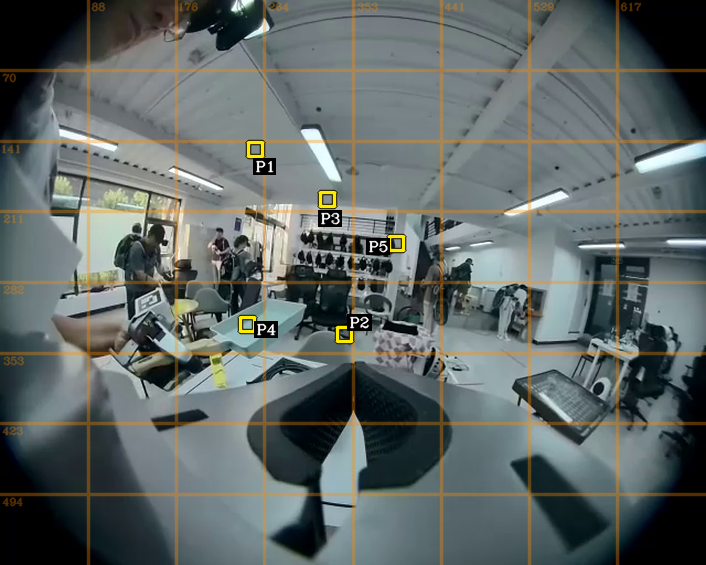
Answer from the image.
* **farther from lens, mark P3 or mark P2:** mark P3
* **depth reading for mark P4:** 0.4 m
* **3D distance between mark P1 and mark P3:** 2.0 m
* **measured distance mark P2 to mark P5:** 2.2 m
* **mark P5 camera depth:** 3.6 m
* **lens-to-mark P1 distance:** 2.0 m
